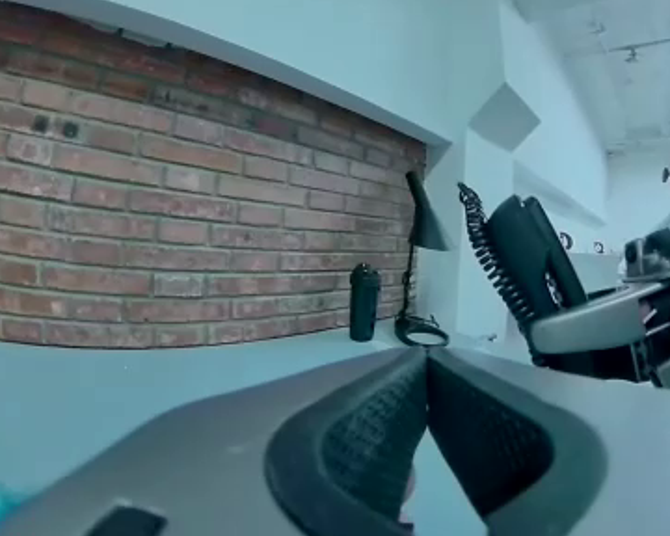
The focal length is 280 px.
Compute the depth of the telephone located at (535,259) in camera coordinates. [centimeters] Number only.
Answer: 16.6
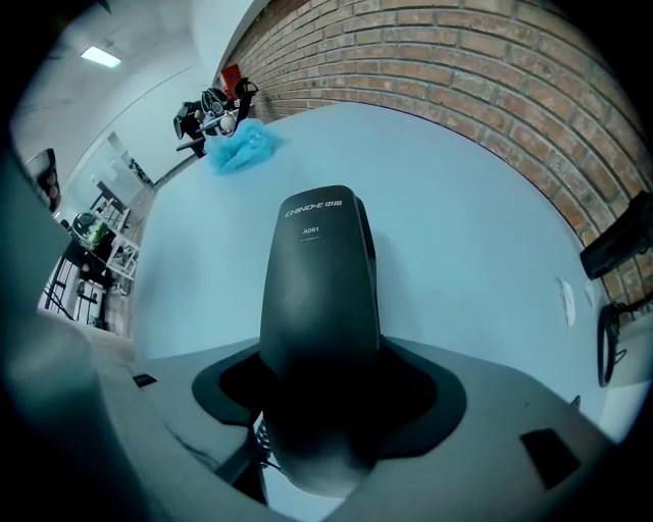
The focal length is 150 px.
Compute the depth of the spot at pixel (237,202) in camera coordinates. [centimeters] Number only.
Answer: 19.4
